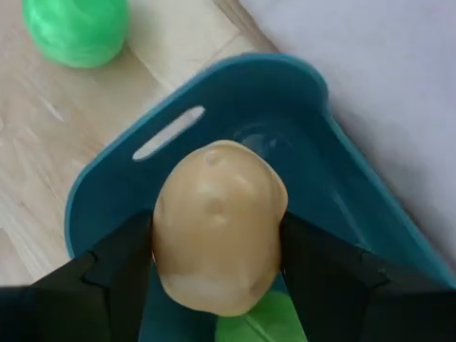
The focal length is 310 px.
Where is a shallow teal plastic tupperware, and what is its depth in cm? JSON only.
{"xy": [260, 91], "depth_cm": 11.8}
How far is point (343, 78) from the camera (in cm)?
12.5
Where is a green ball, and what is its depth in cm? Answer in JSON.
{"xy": [77, 28], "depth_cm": 13.5}
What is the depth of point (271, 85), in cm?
11.4
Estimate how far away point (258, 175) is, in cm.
9.9
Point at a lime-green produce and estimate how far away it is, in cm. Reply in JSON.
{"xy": [269, 324], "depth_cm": 11.7}
